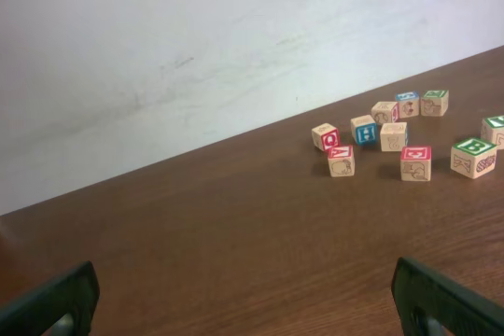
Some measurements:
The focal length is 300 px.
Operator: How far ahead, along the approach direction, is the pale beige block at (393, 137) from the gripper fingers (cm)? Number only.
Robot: 31.2
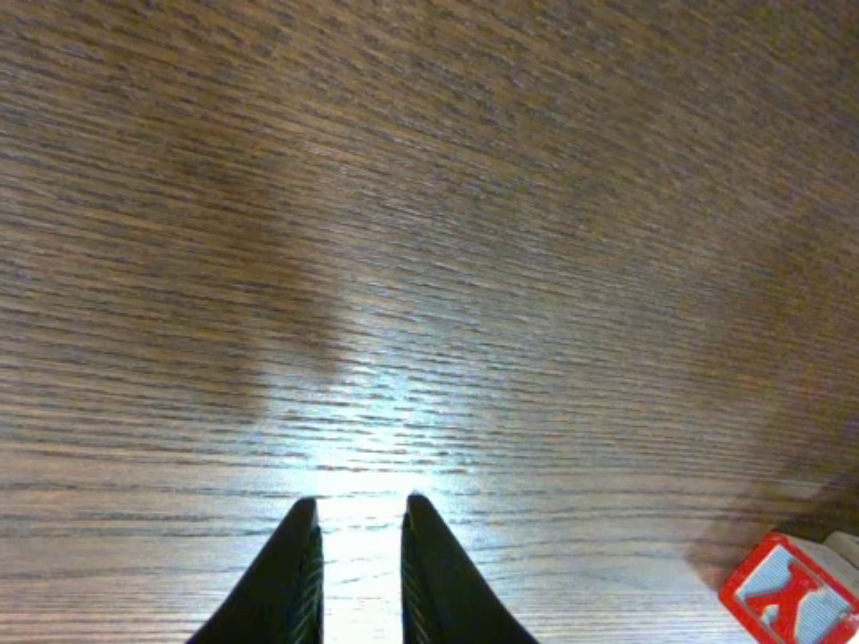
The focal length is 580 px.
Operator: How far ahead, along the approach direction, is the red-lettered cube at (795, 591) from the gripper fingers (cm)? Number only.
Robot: 4.8
